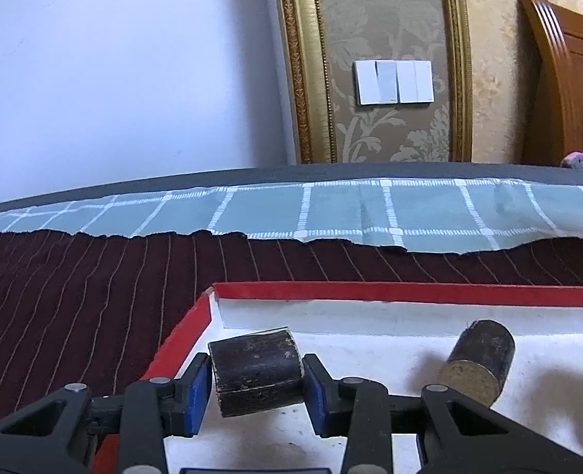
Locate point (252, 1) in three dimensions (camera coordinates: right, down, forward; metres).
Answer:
(-0.067, -0.477, 0.673)

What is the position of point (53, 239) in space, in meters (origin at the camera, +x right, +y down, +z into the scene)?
(-0.281, -0.002, 0.397)

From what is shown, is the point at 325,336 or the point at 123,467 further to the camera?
the point at 325,336

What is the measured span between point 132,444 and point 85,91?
2.684ft

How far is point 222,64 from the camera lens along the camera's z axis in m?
0.725

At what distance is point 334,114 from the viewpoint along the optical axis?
721mm

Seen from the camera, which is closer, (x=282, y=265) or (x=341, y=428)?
(x=341, y=428)

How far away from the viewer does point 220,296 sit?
224 mm

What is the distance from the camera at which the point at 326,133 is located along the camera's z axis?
719 mm

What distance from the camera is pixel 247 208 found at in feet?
1.364

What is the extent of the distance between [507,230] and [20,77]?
2.991 ft

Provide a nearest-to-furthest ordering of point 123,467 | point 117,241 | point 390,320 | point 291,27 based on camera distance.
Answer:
point 123,467, point 390,320, point 117,241, point 291,27

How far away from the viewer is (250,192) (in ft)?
1.487

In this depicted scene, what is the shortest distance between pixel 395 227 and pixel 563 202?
22.8 centimetres

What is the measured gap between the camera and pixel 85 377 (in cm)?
20.5

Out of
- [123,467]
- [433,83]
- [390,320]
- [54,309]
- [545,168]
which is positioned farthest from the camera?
[433,83]

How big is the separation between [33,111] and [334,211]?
2.329 ft

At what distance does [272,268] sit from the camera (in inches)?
11.92

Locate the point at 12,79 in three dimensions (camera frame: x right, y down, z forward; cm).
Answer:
(-59.7, -36.4, 63.2)

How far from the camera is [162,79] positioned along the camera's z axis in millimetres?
715

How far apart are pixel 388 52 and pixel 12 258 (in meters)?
0.723

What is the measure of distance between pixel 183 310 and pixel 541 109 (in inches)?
38.09

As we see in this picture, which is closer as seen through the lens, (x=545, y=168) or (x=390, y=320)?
(x=390, y=320)
